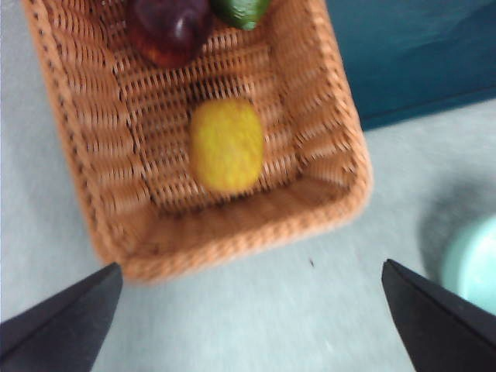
Question: What direction should the gripper shift laterally to get farther from the wicker basket located at <101, 154>?
Answer: right

Question: Horizontal direction for moving the golden fruit to the wicker basket located at <101, 154>? (left/right)
Answer: left

Question: So the gripper's too far from the golden fruit — which way should it move in the image, up or down?
Answer: up

